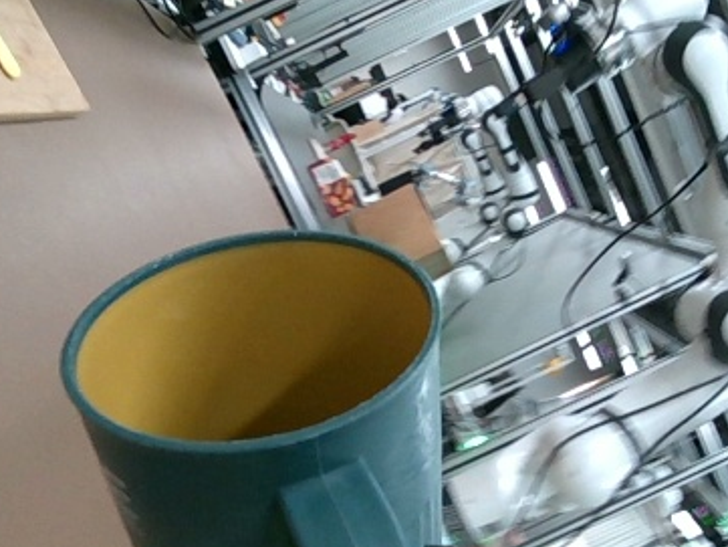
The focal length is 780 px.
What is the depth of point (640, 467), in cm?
121.2
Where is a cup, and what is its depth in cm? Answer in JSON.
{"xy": [253, 378], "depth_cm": 18.6}
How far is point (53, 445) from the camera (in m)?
0.508
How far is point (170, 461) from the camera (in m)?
0.127
